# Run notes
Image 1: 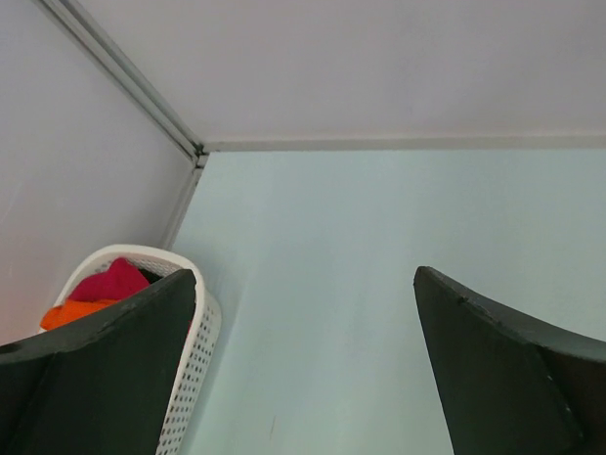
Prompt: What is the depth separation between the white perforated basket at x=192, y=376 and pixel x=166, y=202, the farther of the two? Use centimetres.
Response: Roughly 24.7 cm.

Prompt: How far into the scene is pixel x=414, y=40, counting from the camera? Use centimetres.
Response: Roughly 41.2 cm.

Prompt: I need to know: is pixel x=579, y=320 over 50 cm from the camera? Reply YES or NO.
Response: NO.

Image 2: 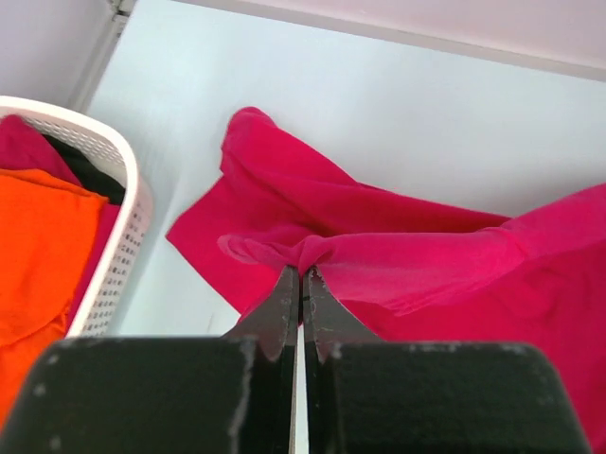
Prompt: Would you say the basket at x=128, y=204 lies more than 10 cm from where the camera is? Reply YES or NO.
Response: YES.

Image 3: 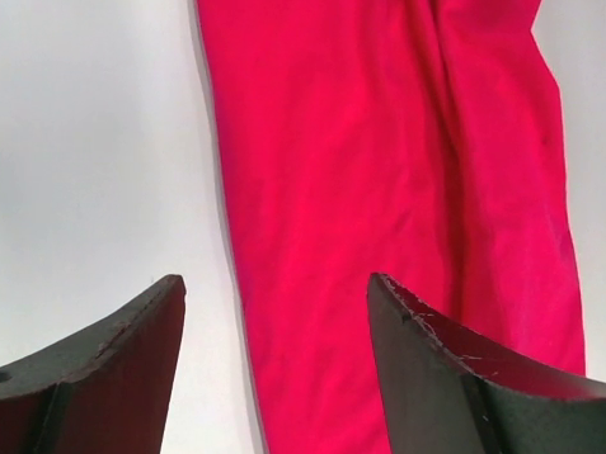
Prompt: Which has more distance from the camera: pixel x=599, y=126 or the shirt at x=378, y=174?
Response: Pixel x=599, y=126.

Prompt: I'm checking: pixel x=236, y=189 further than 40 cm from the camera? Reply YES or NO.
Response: NO.

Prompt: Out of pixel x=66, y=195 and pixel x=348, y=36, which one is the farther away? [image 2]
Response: Pixel x=348, y=36.

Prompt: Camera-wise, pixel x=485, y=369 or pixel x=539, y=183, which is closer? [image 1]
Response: Pixel x=485, y=369.

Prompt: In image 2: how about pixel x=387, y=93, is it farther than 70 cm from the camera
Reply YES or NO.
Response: NO.

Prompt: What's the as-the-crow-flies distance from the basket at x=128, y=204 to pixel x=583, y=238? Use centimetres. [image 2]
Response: Roughly 43.4 cm.

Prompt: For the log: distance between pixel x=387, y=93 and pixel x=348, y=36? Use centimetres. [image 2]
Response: Roughly 9.5 cm.

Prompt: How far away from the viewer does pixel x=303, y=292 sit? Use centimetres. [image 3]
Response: Roughly 27.3 cm.

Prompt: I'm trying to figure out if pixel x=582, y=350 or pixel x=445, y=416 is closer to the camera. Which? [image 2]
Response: Pixel x=445, y=416.

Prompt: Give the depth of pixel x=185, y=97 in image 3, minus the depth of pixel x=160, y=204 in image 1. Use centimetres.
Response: -43.2 cm.

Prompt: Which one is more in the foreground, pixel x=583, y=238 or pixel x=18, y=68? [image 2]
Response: Pixel x=583, y=238.

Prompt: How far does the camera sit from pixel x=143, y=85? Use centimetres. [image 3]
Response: Roughly 23.9 cm.

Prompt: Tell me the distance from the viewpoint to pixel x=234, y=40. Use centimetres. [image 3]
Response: Roughly 24.8 cm.

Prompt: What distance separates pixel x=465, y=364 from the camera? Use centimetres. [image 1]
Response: Roughly 10.2 cm.

